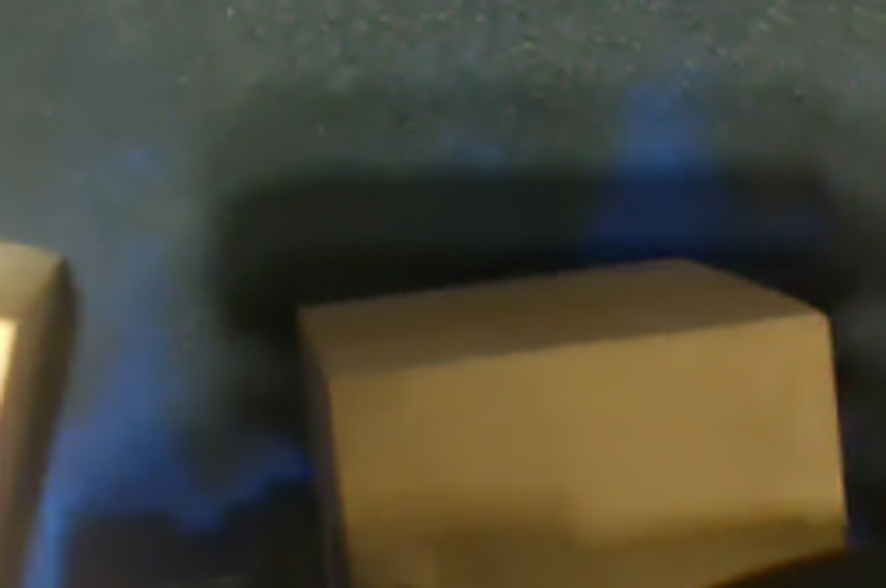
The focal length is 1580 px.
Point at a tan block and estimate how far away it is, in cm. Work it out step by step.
Location: (579, 428)
Opposite edges: (336, 494), (835, 426)
Span in pixels = √((835 − 336)² + (494 − 426)²) = 504 px
Physical span ≈ 6.0 cm
Distance from the camera = focal length × physical span / span in pixels = 1580 × 6.0 / 504 = 18.8 cm
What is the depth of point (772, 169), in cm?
24.6
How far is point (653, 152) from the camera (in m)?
0.24
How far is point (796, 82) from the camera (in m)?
0.24
